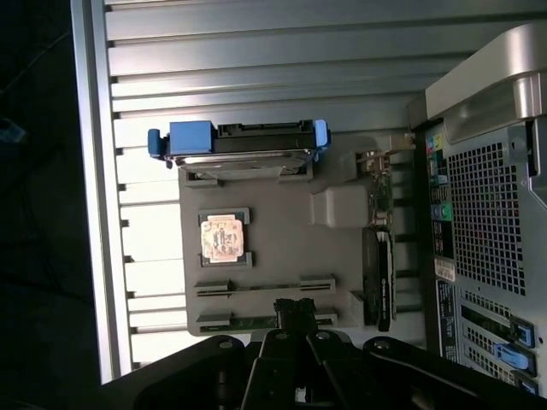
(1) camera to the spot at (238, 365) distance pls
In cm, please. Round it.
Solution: 10 centimeters
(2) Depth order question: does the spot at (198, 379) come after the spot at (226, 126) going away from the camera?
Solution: Nope
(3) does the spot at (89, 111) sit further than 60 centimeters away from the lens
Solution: Nope
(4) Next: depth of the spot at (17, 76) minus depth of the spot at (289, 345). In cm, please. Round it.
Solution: 108 centimeters
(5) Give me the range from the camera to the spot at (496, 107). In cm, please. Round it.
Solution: 24 centimeters
